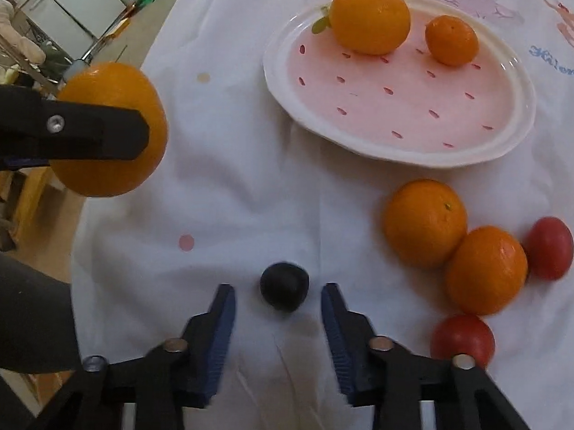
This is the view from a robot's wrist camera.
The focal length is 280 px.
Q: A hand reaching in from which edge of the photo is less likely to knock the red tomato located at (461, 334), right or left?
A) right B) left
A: B) left
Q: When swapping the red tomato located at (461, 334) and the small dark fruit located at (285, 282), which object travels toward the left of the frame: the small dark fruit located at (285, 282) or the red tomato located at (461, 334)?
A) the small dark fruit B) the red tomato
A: B) the red tomato
